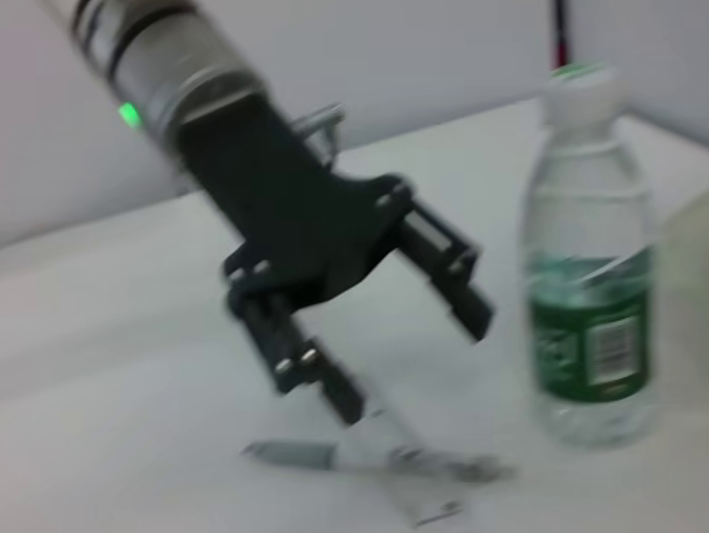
Depth-wise, which is further back, the surface at column 129, row 438 or the surface at column 585, row 164?
surface at column 129, row 438
What's the straight distance from the surface at column 585, row 164 over to the surface at column 229, row 30? (in m) Just the number.
0.548
What depth would a depth sensor at the camera report for the surface at column 697, row 232? (in m) Just the number.
0.519
Where along the depth axis is the surface at column 229, row 30, counting from the camera? (in m) Just the number.
0.855
How far away from the viewer does the surface at column 39, row 97 sit? (in m) Just the number.
0.824
What depth does the camera see the surface at column 602, row 31 at? (in m) Just the number.
0.874
